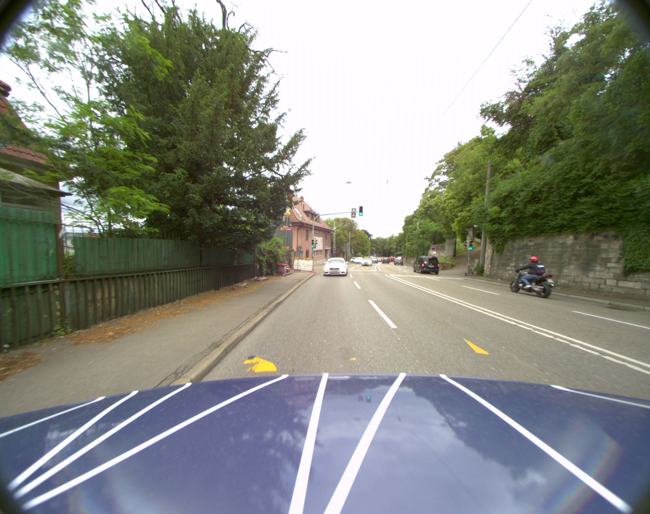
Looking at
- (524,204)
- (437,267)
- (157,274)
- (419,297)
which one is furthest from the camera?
(437,267)

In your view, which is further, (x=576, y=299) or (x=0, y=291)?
(x=576, y=299)

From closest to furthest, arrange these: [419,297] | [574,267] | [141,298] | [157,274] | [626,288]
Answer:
1. [141,298]
2. [157,274]
3. [419,297]
4. [626,288]
5. [574,267]

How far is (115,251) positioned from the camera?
15.5ft

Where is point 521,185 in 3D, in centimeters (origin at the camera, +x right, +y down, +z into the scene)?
(1147, -433, 1342)

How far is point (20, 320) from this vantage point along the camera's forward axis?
3.25 meters

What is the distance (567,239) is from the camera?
1168 cm

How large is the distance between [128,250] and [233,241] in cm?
310

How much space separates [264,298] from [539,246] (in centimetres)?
1569

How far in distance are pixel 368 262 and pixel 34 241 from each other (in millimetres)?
38834

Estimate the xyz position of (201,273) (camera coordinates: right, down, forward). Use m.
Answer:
(-4.26, 0.48, 7.79)

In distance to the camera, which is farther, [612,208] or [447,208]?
[447,208]

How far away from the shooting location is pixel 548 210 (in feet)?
40.1

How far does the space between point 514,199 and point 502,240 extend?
11.0 ft

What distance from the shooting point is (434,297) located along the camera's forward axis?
8.61 m

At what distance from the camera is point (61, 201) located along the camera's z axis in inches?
272

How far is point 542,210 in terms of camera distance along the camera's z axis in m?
12.4

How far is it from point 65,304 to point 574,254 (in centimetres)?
1822

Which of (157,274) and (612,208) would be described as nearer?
(157,274)

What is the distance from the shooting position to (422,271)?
24.6 m

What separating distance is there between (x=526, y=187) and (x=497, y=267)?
6.15m

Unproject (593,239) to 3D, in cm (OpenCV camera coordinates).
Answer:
(1230, -90, 1048)

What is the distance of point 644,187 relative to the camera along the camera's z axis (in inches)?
303
